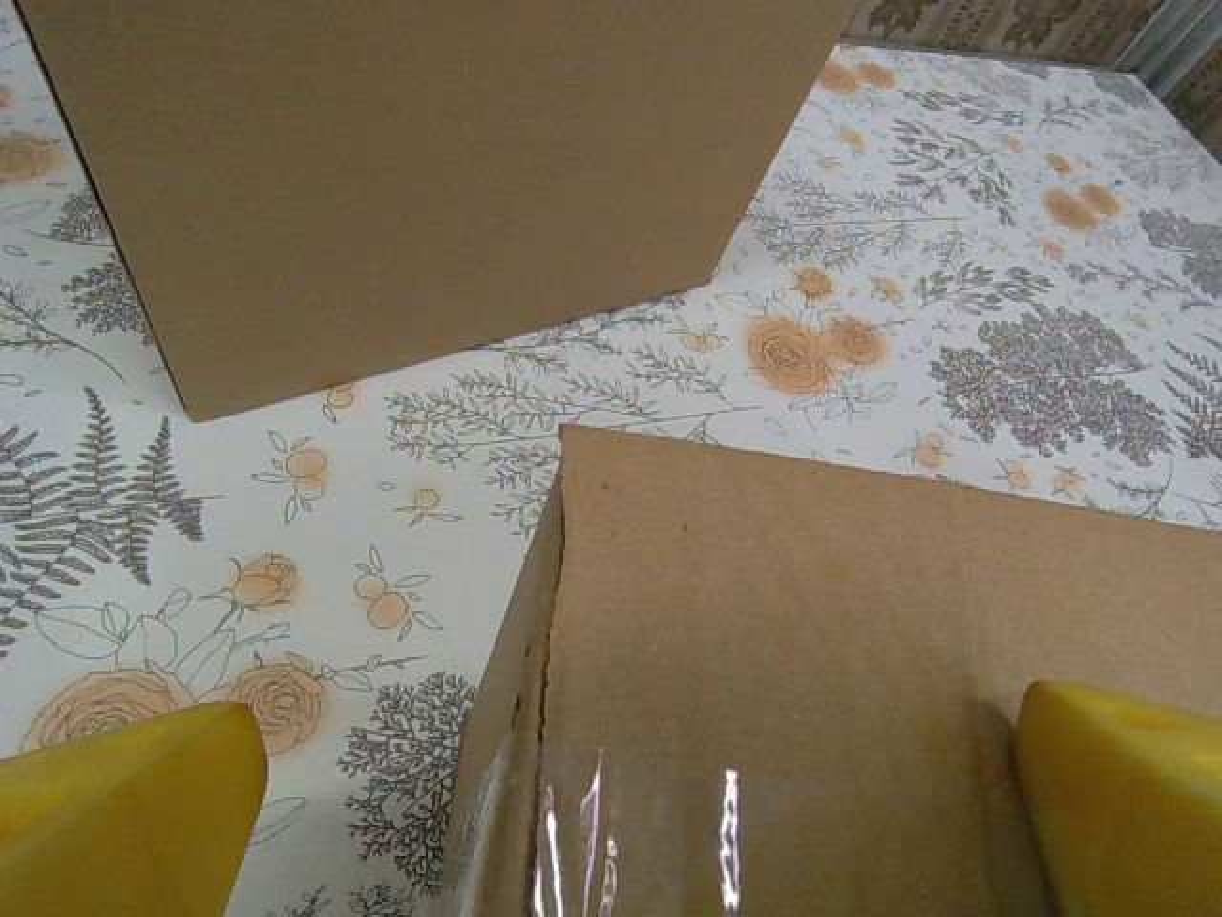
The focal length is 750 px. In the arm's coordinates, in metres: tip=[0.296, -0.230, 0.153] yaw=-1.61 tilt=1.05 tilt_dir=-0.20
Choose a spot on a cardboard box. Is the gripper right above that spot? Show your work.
Cardboard box: at (350, 190)
Spot straight below the gripper: (631, 732)
Offset right in the picture ≈ -0.063 m
Offset up in the picture ≈ 0.152 m
Picture right, in the arm's axes = (cos(yaw), sin(yaw)) = (cos(-1.61), sin(-1.61)) = (-0.039, -0.999)
Picture up, in the arm's axes = (-sin(yaw), cos(yaw)) = (0.999, -0.039)
Move = offset right * picture right + offset up * picture up = -0.063 * (-0.039, -0.999) + 0.152 * (0.999, -0.039) = (0.154, 0.057) m
Goal = tip + move = (0.296, -0.230) + (0.154, 0.057) = (0.450, -0.173) m
Distance to move = sqrt(0.154^2 + 0.057^2) = 0.164 m
Lined up (within 0.02 m)? 0.164 >= 0.02, so no
